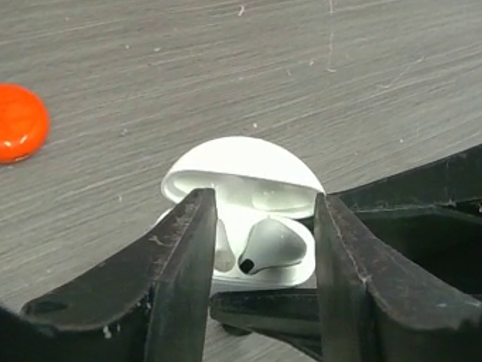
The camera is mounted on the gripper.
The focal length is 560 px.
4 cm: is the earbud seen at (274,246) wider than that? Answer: No
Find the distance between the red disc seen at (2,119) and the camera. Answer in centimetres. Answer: 31.6 cm
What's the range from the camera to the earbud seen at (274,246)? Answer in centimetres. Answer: 15.7 cm
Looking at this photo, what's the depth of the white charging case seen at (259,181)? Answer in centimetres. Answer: 15.5 cm
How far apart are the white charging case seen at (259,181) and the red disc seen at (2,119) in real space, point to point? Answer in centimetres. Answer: 22.2 cm
